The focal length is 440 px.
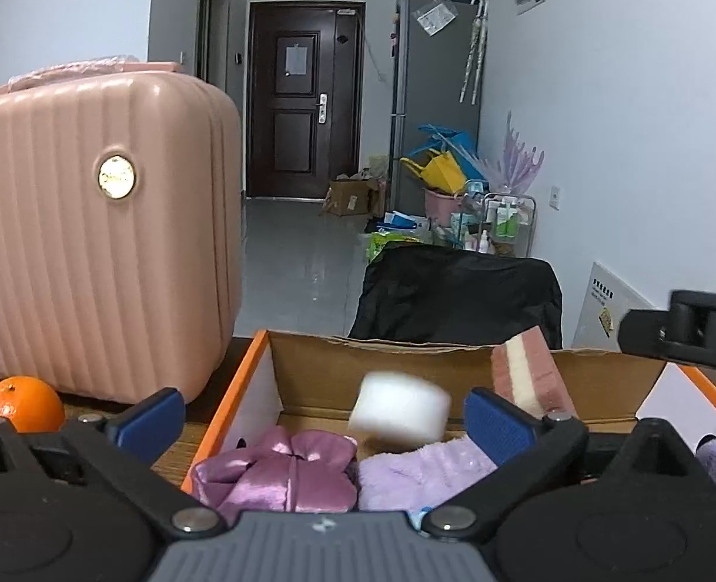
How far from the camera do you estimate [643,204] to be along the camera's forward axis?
1.016 m

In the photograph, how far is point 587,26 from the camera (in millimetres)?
1193

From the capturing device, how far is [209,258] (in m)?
0.274

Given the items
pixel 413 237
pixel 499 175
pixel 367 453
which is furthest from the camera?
pixel 413 237

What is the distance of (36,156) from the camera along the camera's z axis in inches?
8.08

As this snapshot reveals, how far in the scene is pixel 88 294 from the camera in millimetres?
242

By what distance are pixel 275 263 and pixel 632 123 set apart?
230.2 cm

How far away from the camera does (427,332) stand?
1089 mm

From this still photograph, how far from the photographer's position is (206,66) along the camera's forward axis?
3.173 meters

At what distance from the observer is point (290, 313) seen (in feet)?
7.421

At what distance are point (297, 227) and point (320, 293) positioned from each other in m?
1.287

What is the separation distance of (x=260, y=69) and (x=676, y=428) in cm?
458.5

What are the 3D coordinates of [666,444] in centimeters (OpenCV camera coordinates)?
(7.2, 3.5, 7.9)

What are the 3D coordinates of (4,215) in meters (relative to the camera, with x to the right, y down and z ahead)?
(-0.231, -0.049, 0.217)

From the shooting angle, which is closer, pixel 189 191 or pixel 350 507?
pixel 350 507

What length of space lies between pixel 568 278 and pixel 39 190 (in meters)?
1.587

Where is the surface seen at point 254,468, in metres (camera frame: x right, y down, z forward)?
(-0.039, 0.068, 0.155)

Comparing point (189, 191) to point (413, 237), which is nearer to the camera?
point (189, 191)

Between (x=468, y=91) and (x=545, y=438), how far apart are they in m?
2.846

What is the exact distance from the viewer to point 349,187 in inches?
156.51

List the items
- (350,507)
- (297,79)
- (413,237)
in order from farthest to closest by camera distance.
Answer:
(297,79)
(413,237)
(350,507)

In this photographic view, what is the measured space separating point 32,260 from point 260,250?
2.899 metres

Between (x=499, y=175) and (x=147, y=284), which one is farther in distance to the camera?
(x=499, y=175)
